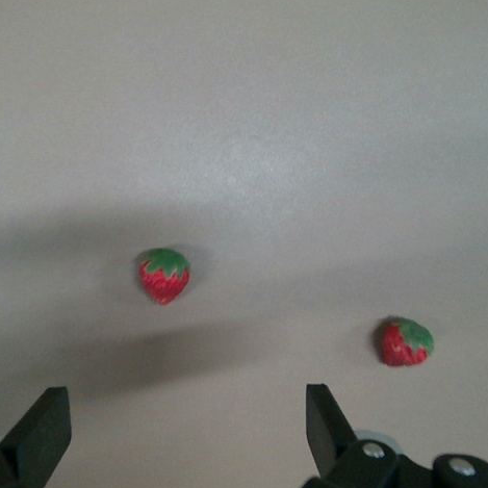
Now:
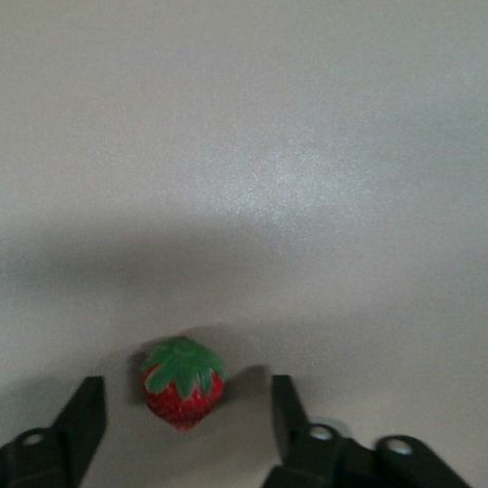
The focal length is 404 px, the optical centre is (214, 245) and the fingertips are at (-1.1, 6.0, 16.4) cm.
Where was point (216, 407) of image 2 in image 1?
[185, 291]
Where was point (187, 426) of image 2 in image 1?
[166, 300]
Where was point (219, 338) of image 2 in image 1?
[188, 251]
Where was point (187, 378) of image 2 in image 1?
[169, 267]
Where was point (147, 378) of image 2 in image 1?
[145, 266]
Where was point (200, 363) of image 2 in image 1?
[177, 260]
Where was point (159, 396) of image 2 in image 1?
[152, 275]
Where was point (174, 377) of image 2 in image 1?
[162, 265]
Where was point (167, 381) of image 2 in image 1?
[157, 267]
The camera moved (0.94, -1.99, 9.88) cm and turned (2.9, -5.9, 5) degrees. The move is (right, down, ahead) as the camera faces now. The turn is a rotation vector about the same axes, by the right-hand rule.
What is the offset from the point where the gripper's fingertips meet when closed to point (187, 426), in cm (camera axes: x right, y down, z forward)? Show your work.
In image 1: (166, 300)
Lens distortion: small
Corrected for the turn = (166, 300) rotated by (-2.9, 5.9, -5) degrees = (213, 323)
Disparity in y = 323 - 426 = -103 px
Pixels from centre = 323 - 245 = 78 px
Depth = (focal length * move down - pixels from centre * move ahead) / disparity = (404 * (-1.99) - 78 * 9.88) / (-103) = (-803.96 - 770.64) / (-103) = -1574.6 / (-103) = 15.3 cm
Right of the camera = (x - centre x) * depth / focal length = (187 - 214) * 15.3 / 404 = -1.0 cm
Down from the camera = (y - centre y) * depth / focal length = (426 - 245) * 15.3 / 404 = 6.9 cm
Offset = (right, down, depth) - fingertips = (-1.0, 6.9, 15.3) - (-1.1, 6.0, 16.4) = (0.1, 0.9, -1.1) cm
If I closed now, would that point be between the fingertips? yes
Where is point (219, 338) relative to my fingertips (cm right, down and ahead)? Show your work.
In image 1: (188, 251)
Lens distortion: small
Corrected for the turn = (188, 251) rotated by (-2.9, 5.9, -5) degrees = (231, 272)
Disparity in y = 272 - 338 = -66 px
Pixels from centre = 272 - 245 = 27 px
Depth = (focal length * move down - pixels from centre * move ahead) / disparity = (404 * (-1.99) - 27 * 9.88) / (-66) = (-803.96 - 266.76) / (-66) = -1070.72 / (-66) = 16.2 cm
Right of the camera = (x - centre x) * depth / focal length = (219 - 214) * 16.2 / 404 = 0.2 cm
Down from the camera = (y - centre y) * depth / focal length = (338 - 245) * 16.2 / 404 = 3.7 cm
Offset = (right, down, depth) - fingertips = (0.2, 3.7, 16.2) - (-1.1, 6.0, 16.4) = (1.3, -2.3, -0.2) cm
If I closed now, would that point be between the fingertips? no
